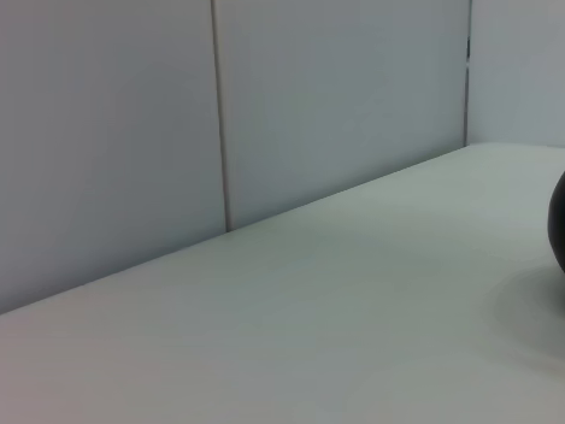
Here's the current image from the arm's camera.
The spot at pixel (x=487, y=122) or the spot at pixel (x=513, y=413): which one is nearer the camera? Looks like the spot at pixel (x=513, y=413).
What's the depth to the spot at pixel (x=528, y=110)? About 81.7 centimeters.
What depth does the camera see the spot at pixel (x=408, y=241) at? The spot at pixel (x=408, y=241) sits about 52.5 centimeters away.
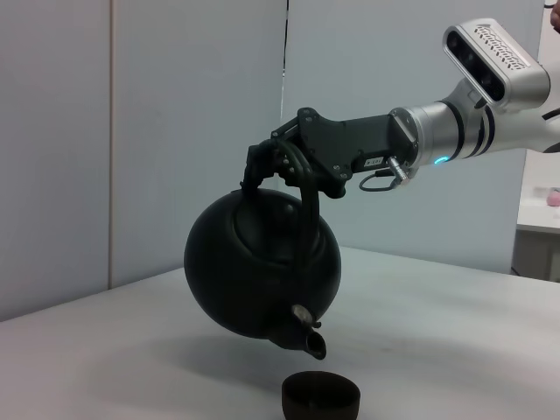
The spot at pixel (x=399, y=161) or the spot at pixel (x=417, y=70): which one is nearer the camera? Looks like the spot at pixel (x=399, y=161).
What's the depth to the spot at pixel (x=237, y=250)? About 37.4 centimeters.
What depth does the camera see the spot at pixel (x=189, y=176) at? The spot at pixel (x=189, y=176) sits about 74.2 centimeters away.
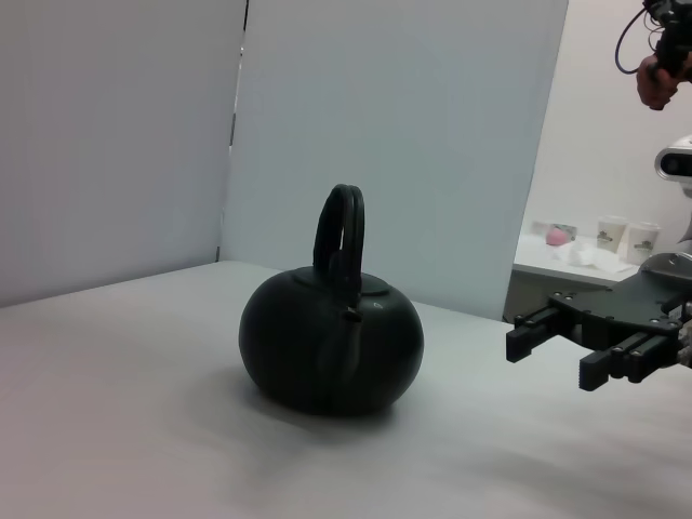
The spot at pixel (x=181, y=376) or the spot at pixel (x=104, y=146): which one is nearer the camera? Looks like the spot at pixel (x=181, y=376).
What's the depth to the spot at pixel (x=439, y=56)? About 80.6 centimeters.
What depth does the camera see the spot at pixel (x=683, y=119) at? The spot at pixel (x=683, y=119) sits about 234.8 centimeters away.
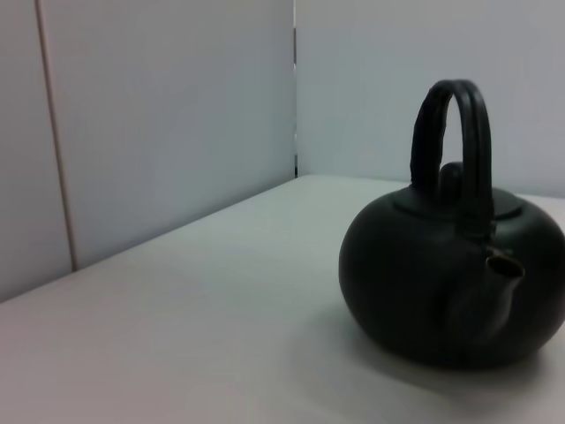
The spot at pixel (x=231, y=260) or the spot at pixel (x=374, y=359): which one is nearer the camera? Looks like the spot at pixel (x=374, y=359).
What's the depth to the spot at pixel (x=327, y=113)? About 75.5 centimeters.
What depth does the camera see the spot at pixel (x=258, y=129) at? The spot at pixel (x=258, y=129) sits about 69.2 centimeters away.
